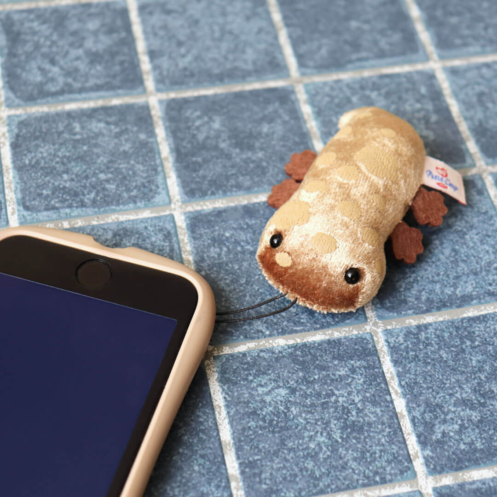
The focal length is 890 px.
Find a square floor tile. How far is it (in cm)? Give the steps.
Location: (244, 275)
Edges: (194, 212), (296, 332)
Span in pixels = sqrt((296 - 194)^2 + (332 - 212)^2) = 157 px
Real span: about 5.4 cm
Distance = focal length * real span / span in pixels = 890 * 5.4 / 157 = 30.6 cm
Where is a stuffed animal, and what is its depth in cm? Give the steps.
Location: (347, 212)
Edges: (292, 299), (407, 123)
Span in pixels = sqrt((407 - 292)^2 + (299 - 123)^2) = 210 px
Real span: about 6.9 cm
Distance = focal length * real span / span in pixels = 890 * 6.9 / 210 = 29.2 cm
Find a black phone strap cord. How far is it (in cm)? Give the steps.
Location: (254, 307)
Edges: (216, 320), (296, 301)
Span in pixels = sqrt((296 - 216)^2 + (320 - 301)^2) = 82 px
Real span: about 2.8 cm
Distance = focal length * real span / span in pixels = 890 * 2.8 / 82 = 30.4 cm
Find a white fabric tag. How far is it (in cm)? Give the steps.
Location: (443, 179)
Edges: (424, 162), (465, 203)
Span in pixels = sqrt((465 - 424)^2 + (203 - 162)^2) = 58 px
Real span: about 2.0 cm
Distance = focal length * real span / span in pixels = 890 * 2.0 / 58 = 30.7 cm
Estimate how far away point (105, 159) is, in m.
0.322
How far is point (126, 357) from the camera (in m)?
0.273
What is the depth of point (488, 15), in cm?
36.6
